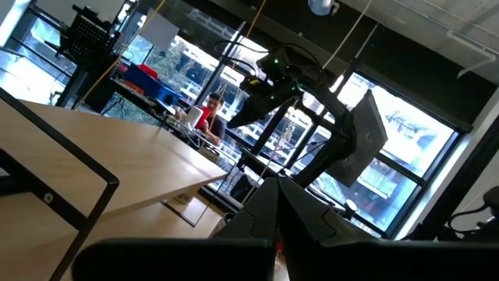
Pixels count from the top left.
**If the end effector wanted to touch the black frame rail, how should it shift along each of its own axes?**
Shift 13 cm to the left, 6 cm down and 5 cm forward.

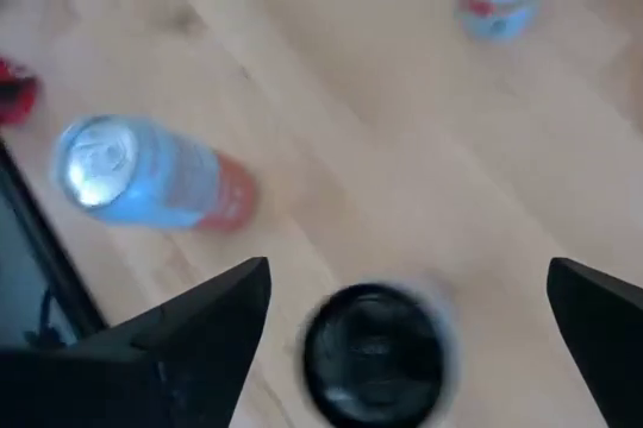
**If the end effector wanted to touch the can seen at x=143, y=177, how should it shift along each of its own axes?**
Shift 14 cm to the left, 0 cm up and 11 cm forward.

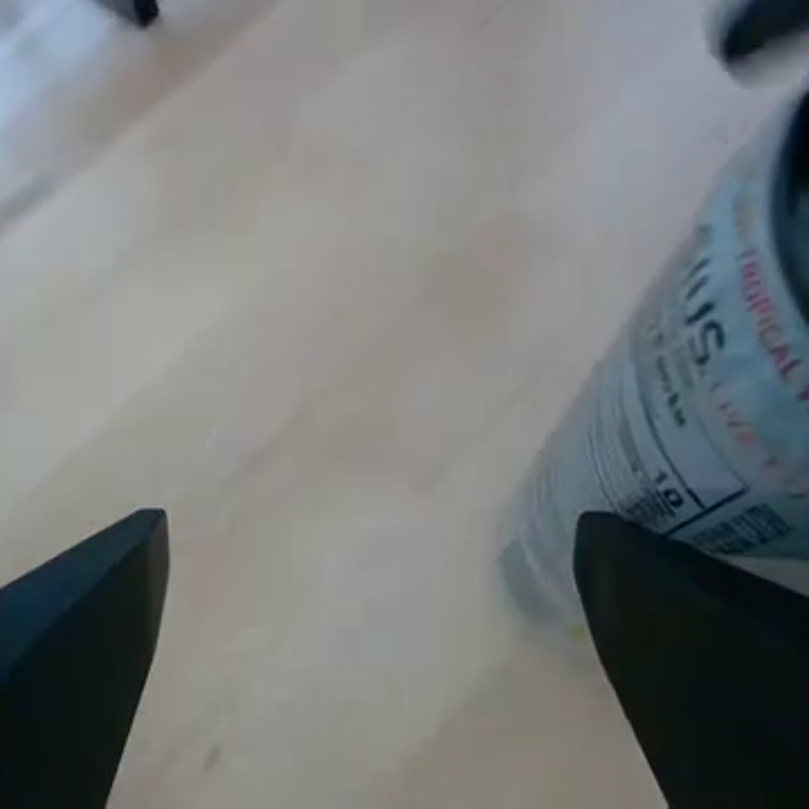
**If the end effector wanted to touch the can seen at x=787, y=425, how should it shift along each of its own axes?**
Shift 4 cm to the right, 3 cm up and 3 cm back.

